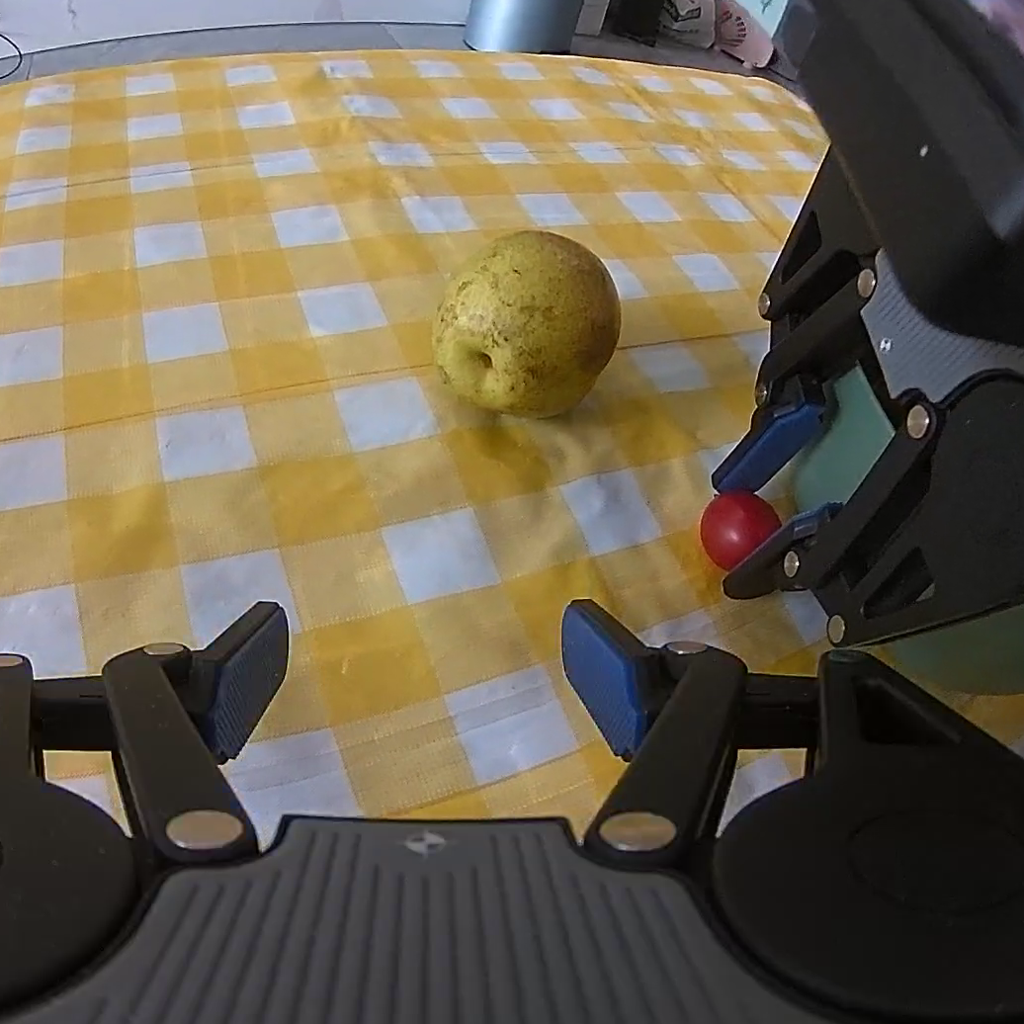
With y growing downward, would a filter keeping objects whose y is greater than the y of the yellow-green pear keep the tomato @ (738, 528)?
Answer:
yes
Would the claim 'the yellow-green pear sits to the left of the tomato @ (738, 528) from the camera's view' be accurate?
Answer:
yes
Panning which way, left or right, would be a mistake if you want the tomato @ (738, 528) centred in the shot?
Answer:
left
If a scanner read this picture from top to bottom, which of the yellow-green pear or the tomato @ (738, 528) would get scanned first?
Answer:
the yellow-green pear
